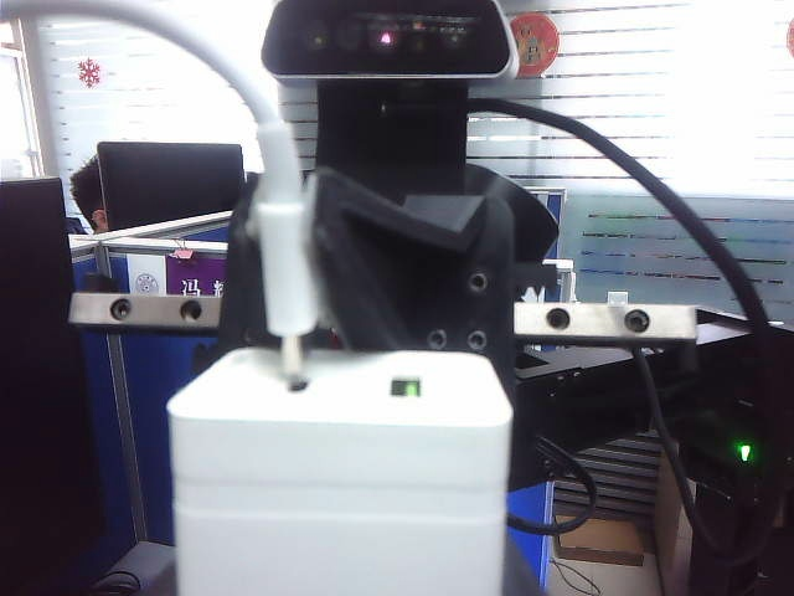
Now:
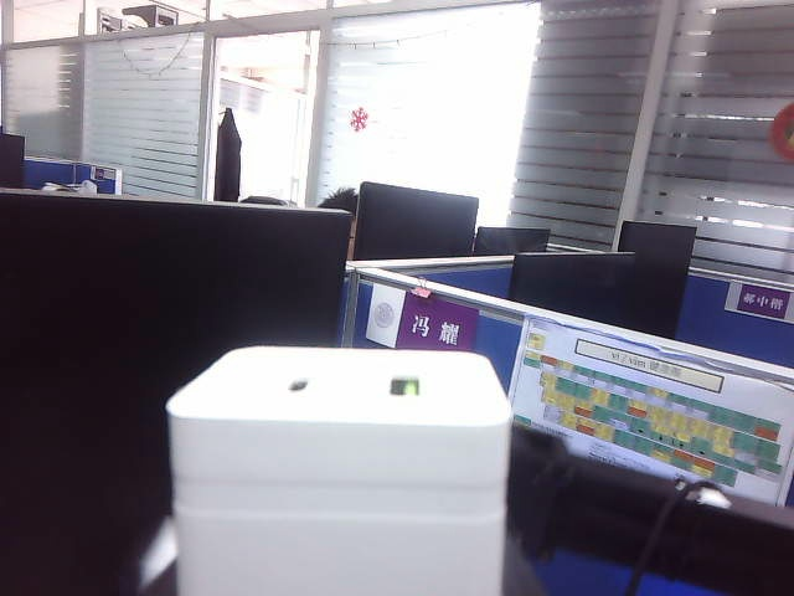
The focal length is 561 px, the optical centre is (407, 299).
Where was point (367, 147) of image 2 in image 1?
[109, 103]
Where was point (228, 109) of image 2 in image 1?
out of view
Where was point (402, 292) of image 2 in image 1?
[161, 258]
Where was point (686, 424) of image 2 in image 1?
hidden
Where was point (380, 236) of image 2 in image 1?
[133, 202]
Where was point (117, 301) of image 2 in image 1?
out of view
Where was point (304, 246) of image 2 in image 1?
[0, 225]
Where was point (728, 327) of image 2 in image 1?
hidden
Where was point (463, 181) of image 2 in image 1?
[228, 130]
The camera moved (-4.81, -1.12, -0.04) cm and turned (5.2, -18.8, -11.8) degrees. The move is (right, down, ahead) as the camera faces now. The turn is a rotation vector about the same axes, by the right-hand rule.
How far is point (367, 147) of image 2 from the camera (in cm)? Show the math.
Match in image 1: (109, 103)
Lens distortion: small
Corrected for the turn = (109, 103) rotated by (-5.2, 18.8, 11.8) degrees = (355, 142)
Disparity in x = 355 − 367 = -12 px
Pixels from centre = 355 − 407 = -52 px
Depth = (focal length × move right − pixels from centre × move ahead) / disparity = (561 × (-4.81) − (-52) × (-0.04)) / (-12) = (-2698.41 − 2.08) / (-12) = -2700.49 / (-12) = 225.0 cm
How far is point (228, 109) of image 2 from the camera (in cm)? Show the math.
Match in image 1: out of view, so can't triangulate
Depth by eye ≈ 263.2 cm
